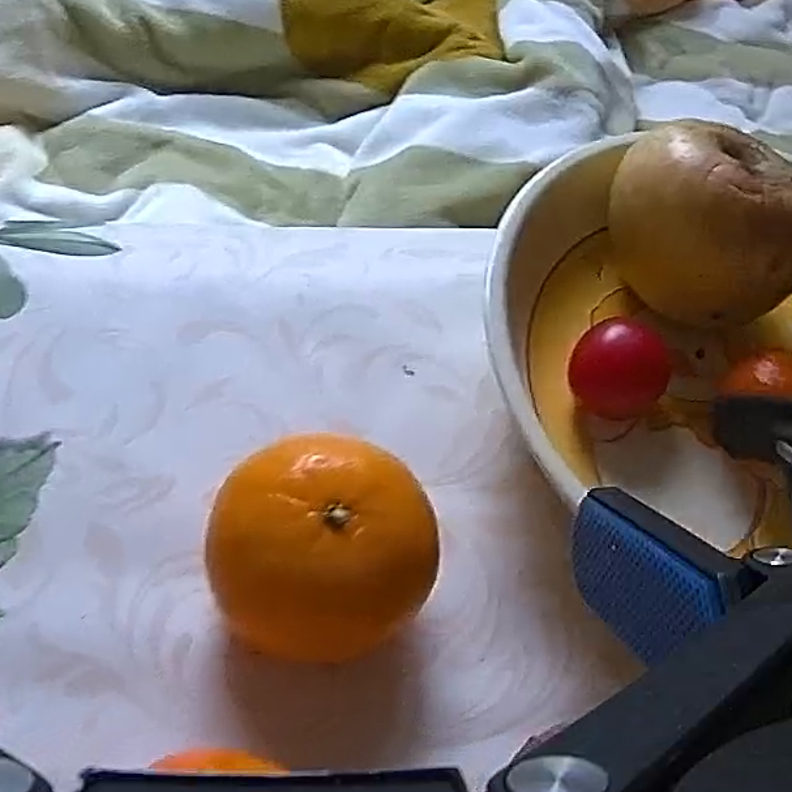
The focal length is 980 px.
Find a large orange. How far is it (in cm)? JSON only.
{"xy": [322, 544], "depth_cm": 21.6}
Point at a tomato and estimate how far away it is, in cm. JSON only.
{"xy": [620, 368], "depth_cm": 27.5}
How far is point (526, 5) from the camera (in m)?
0.686
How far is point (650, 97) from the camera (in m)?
0.731
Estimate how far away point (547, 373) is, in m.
0.298
